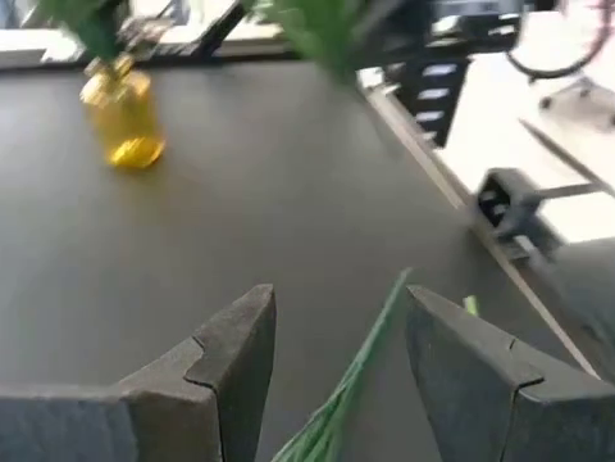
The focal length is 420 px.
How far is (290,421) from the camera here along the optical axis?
24.4 cm

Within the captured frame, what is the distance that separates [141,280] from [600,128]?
2883 millimetres

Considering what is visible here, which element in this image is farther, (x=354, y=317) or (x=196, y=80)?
(x=196, y=80)

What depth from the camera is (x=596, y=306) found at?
0.519 m

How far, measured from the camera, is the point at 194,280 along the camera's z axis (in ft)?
1.055

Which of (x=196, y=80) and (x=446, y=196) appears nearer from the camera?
(x=446, y=196)

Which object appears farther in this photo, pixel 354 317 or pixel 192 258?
pixel 192 258

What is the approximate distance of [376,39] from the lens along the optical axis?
267mm

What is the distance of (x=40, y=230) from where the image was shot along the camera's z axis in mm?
358

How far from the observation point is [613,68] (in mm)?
2372

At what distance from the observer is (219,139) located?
48.4 centimetres

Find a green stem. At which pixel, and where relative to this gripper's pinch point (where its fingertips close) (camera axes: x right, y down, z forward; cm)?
(361, 359), offset (2.7, 6.6, 16.7)

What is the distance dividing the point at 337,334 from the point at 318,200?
0.151 metres

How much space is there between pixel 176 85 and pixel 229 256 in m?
0.357

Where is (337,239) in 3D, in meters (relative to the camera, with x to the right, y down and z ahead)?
(0.026, 0.007, 0.363)

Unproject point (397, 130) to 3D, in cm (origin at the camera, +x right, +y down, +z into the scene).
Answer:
(11.2, -12.4, 51.6)

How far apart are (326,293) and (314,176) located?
0.155m

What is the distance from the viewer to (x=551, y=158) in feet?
7.105
